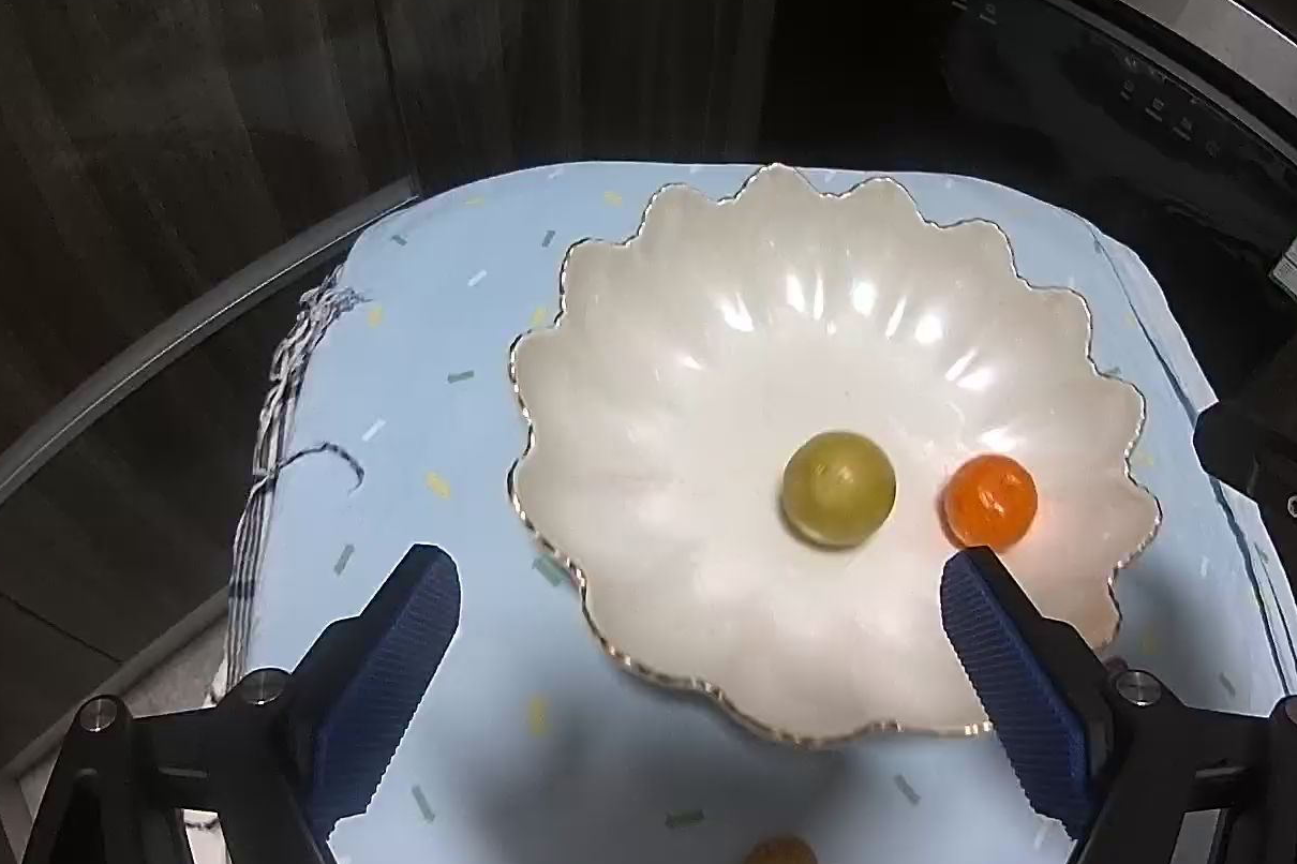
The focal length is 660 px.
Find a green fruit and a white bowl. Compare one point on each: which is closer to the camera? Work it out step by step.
Green fruit: pixel (841, 487), depth ≈ 26.3 cm
White bowl: pixel (781, 313), depth ≈ 35.0 cm
Compare the depths: 26.3 < 35.0
Closer to the camera: green fruit
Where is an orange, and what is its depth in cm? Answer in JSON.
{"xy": [989, 496], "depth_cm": 26.5}
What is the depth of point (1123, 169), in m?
0.44
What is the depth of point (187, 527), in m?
0.50
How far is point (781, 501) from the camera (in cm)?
28.7
